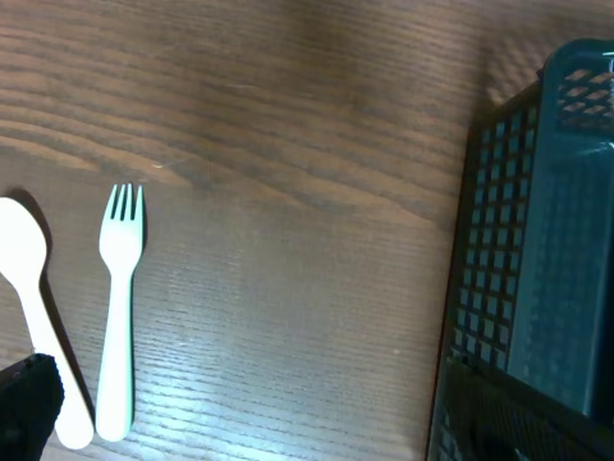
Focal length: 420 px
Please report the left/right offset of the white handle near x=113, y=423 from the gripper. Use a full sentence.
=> Laterally, the white handle near x=113, y=423 lies away from the gripper tips by 8.4 centimetres left.
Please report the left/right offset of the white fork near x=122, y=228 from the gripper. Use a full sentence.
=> Laterally, the white fork near x=122, y=228 lies away from the gripper tips by 7.7 centimetres left.
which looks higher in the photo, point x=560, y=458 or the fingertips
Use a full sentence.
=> The fingertips are higher in the photo.
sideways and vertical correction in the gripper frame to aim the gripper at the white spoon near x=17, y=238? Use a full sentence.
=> Aligning the claw with the white spoon near x=17, y=238 in the end effector's frame takes 14.1 centimetres left and 4.3 centimetres down.
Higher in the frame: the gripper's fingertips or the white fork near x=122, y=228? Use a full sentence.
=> In the frame, the white fork near x=122, y=228 appears higher than the gripper's fingertips.
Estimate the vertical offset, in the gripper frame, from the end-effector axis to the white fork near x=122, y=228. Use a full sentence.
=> For the arm to point straight at the white fork near x=122, y=228, its up/down shift in the end effector's frame is 3.8 centimetres down.
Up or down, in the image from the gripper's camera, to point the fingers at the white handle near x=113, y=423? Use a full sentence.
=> To be aimed dead at the white handle near x=113, y=423, I should move in my camera view down.
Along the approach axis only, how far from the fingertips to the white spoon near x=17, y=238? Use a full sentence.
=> The forward offset of the white spoon near x=17, y=238 from the gripper's fingertips along the gripper's pointing direction is 15.4 centimetres.
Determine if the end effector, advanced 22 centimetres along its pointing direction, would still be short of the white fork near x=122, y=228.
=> No
